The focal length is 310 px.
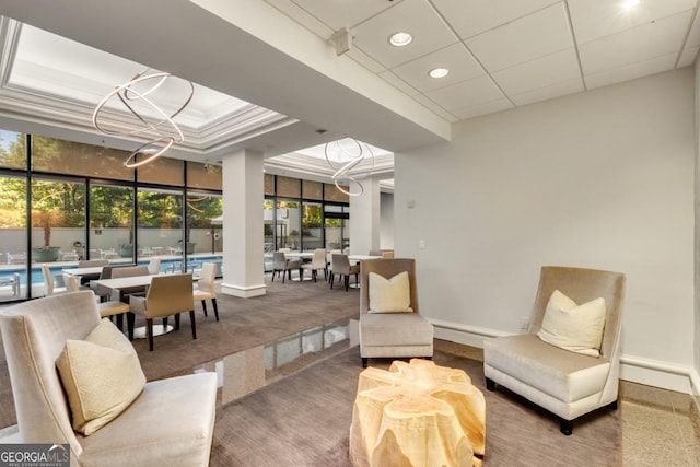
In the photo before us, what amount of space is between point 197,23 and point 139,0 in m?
0.28

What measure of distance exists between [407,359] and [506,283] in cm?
146

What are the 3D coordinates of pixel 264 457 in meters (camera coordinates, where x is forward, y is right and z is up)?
(1.89, -0.52, -1.36)

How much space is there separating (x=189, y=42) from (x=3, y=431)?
290 centimetres

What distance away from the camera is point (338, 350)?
361cm

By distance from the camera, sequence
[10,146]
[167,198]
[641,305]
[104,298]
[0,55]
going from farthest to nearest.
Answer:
[167,198], [10,146], [104,298], [0,55], [641,305]

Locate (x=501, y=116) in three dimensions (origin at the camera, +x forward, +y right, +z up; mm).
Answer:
(3654, 1778, 1374)

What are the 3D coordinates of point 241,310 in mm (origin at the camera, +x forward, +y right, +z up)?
(5355, -1872, -1317)

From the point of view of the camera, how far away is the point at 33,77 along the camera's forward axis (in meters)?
4.34

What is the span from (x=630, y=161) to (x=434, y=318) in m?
2.66

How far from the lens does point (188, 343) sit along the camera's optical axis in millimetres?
3795

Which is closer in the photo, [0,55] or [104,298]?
[0,55]

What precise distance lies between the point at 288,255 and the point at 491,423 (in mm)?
6824

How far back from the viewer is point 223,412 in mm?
2361

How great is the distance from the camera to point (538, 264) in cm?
340

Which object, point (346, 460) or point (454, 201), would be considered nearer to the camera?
point (346, 460)

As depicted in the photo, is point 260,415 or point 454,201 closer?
point 260,415

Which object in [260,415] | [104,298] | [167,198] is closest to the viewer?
[260,415]

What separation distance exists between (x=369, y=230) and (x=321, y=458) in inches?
313

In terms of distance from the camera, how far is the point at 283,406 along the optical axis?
2.45 meters

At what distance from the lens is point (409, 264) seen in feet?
12.6

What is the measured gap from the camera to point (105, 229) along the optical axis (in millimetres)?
6680

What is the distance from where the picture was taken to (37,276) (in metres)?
6.00
